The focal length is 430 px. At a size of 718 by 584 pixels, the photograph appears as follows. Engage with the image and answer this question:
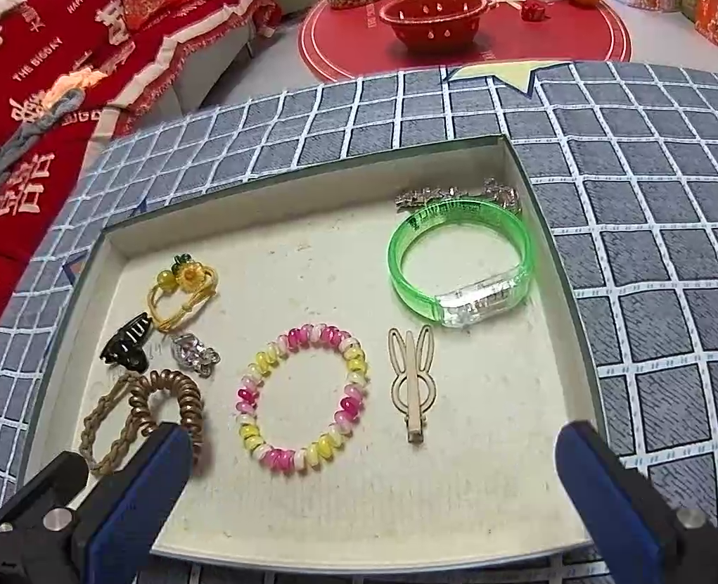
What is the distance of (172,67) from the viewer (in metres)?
1.20

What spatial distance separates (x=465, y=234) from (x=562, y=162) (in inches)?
3.58

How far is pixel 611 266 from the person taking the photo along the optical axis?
198 mm

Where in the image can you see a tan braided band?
(103, 428)

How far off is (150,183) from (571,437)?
1.304 ft

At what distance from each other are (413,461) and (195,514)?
107 mm

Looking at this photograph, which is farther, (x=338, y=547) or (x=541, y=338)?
(x=541, y=338)

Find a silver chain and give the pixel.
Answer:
(454,195)

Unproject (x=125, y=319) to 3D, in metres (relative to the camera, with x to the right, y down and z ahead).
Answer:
(-0.160, 0.018, 0.266)

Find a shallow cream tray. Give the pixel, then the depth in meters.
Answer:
(553, 276), 0.178 meters

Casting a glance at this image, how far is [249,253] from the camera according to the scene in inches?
10.41

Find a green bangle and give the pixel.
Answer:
(465,262)

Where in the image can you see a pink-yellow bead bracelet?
(303, 396)

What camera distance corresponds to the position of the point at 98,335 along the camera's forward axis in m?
0.26

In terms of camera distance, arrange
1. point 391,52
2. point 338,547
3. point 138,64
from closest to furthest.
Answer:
point 338,547
point 391,52
point 138,64

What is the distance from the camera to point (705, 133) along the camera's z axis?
0.23 metres

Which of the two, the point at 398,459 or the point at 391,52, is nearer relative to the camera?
the point at 398,459

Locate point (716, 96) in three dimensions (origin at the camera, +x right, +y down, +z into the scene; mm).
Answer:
(315, -178, 255)

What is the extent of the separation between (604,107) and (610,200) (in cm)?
11.0

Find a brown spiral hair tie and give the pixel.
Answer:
[166, 400]

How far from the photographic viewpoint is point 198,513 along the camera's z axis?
17.5 cm

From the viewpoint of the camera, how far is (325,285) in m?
0.23

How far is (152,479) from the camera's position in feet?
0.27
